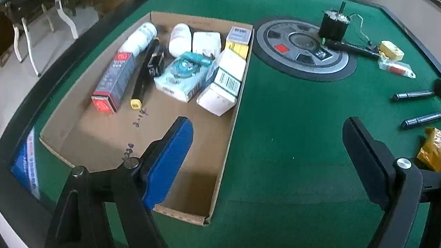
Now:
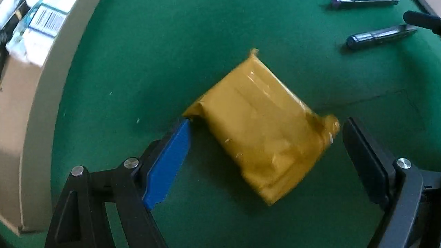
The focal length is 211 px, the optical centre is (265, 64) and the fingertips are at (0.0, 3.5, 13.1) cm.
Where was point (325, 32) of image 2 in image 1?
[389, 117]
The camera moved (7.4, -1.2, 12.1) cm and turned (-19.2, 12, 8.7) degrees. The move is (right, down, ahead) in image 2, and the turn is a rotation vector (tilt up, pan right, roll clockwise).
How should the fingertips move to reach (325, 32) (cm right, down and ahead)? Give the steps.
In image 1: (389, 117)
Lens distortion: too large to triangulate
Estimated depth ~ 20.6 cm
Right of the camera ~ 6.1 cm
Down from the camera ~ -3.3 cm
From the fingertips = (right, down, depth) - fingertips = (6.1, -3.3, 20.6) - (0.0, 3.5, 13.1) = (6.1, -6.8, 7.5) cm
Between the fingers? no
